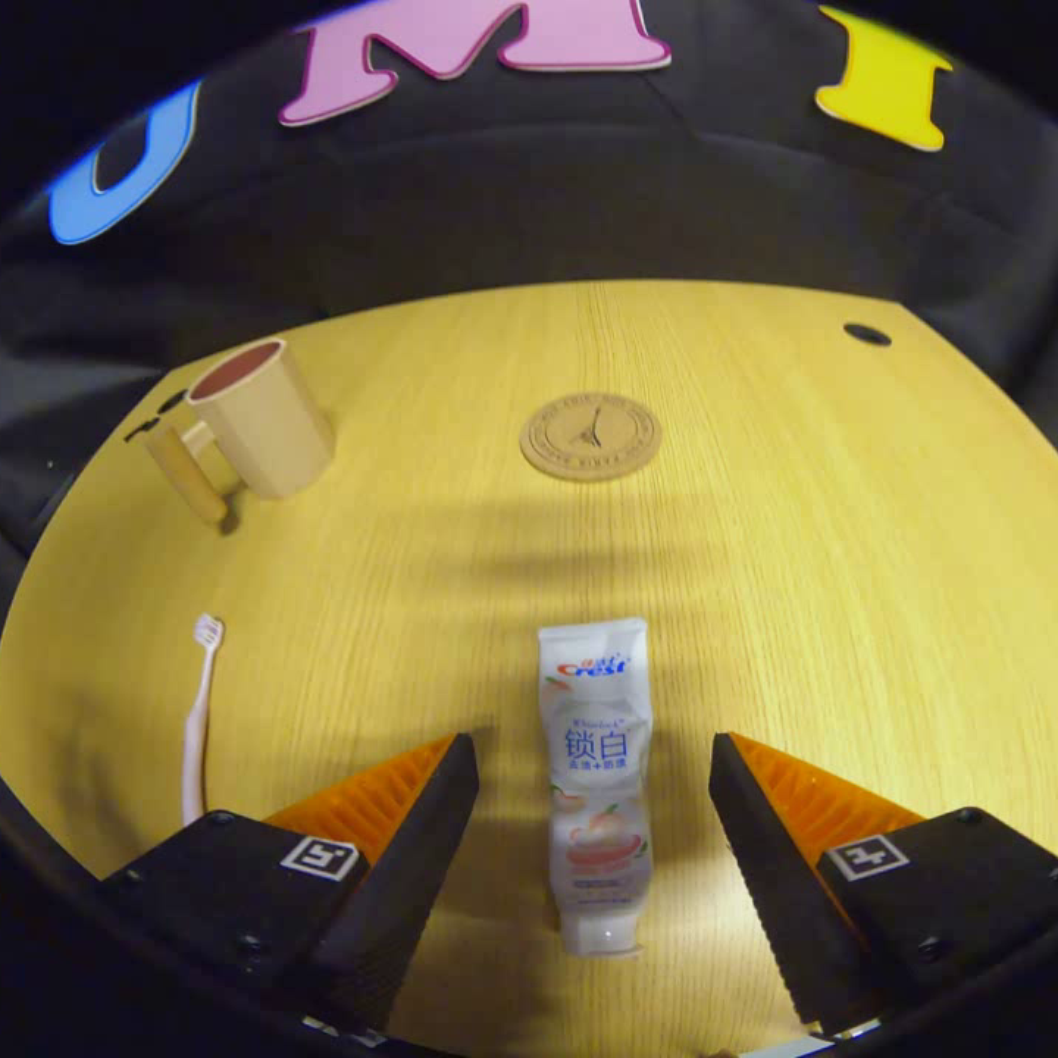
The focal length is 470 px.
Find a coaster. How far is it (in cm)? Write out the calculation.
Pixel: (591, 437)
Endpoints: (522, 437), (660, 437)
Apparent size = 660 - 522 = 138 px
True size ≈ 9.3 cm
Depth = focal length · true size / apparent size = 470 · 9.3 / 138 = 31.7 cm
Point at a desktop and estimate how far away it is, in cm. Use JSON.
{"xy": [898, 588], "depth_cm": 22.2}
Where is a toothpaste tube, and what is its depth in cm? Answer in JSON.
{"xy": [597, 779], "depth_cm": 15.1}
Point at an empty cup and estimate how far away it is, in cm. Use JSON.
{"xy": [263, 419], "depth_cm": 23.6}
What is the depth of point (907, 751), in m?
0.165
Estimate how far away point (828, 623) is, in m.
0.212
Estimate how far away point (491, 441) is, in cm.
31.2
